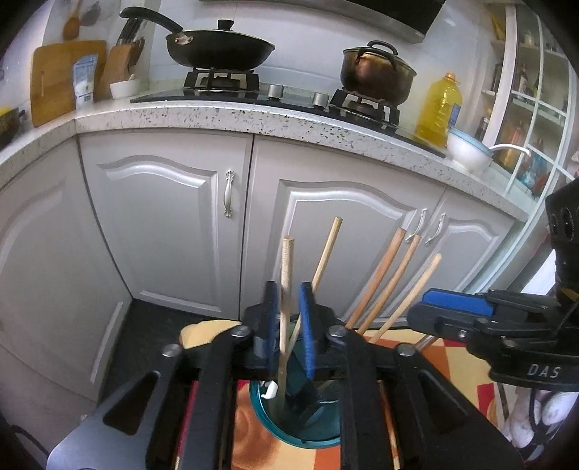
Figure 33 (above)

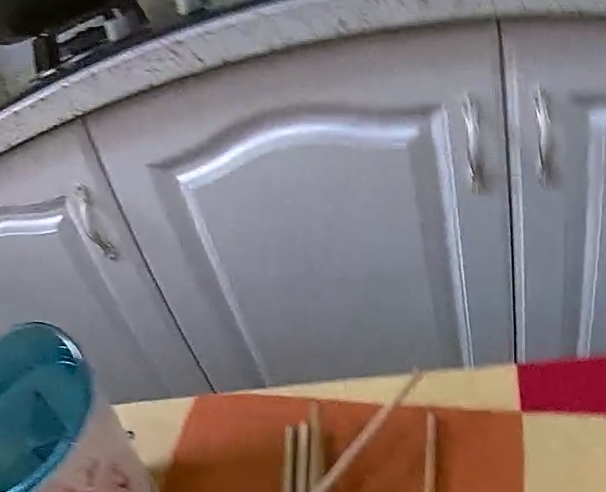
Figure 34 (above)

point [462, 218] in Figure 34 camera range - 57.6 cm
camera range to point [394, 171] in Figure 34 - 56.0 cm
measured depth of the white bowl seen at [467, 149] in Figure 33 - 37.8 cm
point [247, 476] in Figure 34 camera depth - 35.2 cm
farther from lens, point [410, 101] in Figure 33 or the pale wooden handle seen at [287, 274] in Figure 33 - Point [410, 101] in Figure 33
